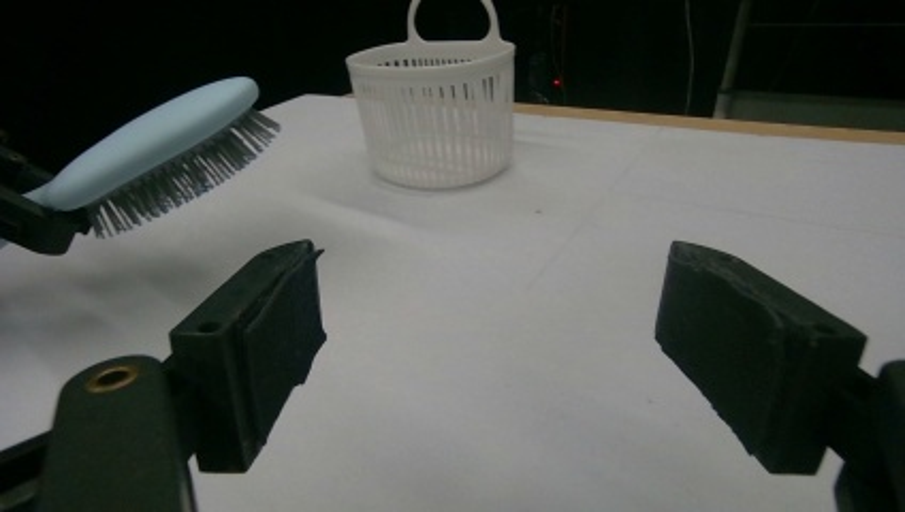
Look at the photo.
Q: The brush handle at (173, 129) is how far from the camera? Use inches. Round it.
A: It's roughly 9 in from the lens.
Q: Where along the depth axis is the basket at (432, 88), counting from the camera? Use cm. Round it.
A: I'd say 31 cm.
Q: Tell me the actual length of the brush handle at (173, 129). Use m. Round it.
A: Around 0.12 m, longest side.
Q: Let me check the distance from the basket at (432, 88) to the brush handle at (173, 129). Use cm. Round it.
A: Close to 16 cm.
